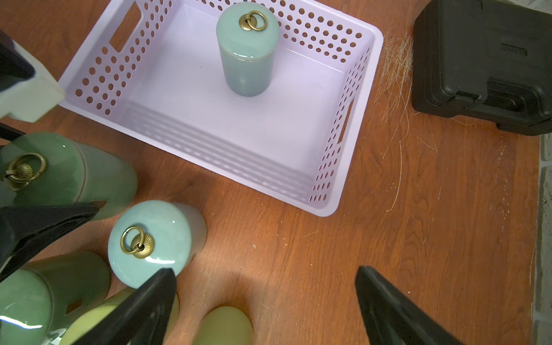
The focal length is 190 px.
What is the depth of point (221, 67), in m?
0.322
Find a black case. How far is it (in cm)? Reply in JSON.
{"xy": [481, 74], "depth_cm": 28.9}
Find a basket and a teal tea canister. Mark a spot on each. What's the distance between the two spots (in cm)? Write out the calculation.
Basket: pixel (277, 140), depth ≈ 30.7 cm
Teal tea canister: pixel (248, 31), depth ≈ 23.2 cm
Difference across the image ≈ 11.8 cm
Depth difference = 30.7 - 23.2 = 7.5 cm
Straight-line distance = √(difference across the image² + depth difference²) = √(11.8² + 7.5²) = 14.0 cm
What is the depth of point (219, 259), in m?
0.272
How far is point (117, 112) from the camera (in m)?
0.288
